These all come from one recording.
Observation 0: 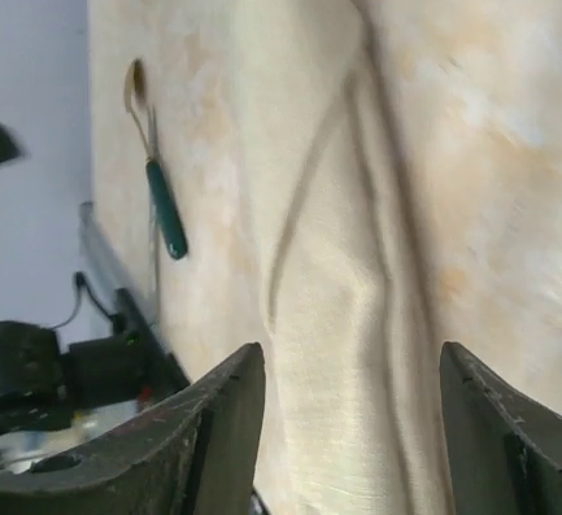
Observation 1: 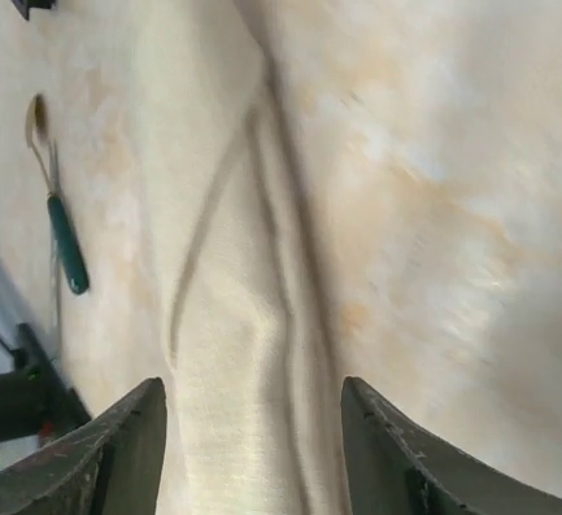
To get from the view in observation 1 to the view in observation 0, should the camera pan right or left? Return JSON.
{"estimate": "left"}
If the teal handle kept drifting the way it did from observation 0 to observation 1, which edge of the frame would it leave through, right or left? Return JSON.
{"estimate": "left"}
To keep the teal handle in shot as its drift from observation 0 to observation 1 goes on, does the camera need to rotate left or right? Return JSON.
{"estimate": "left"}
